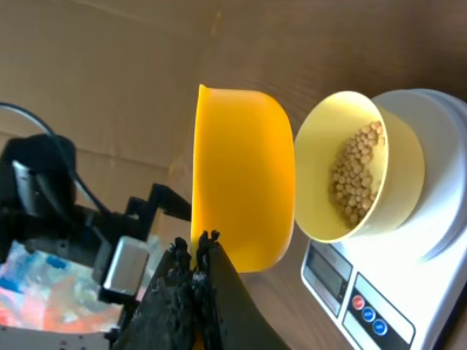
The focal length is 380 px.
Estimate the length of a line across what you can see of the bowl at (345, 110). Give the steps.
Real size: about 10.6 cm
Edge pixels: (359, 94), (359, 235)
Size in the image = 235 - 94 = 141 px
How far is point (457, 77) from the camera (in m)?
0.30
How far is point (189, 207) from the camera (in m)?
0.38
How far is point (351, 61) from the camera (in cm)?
44.0
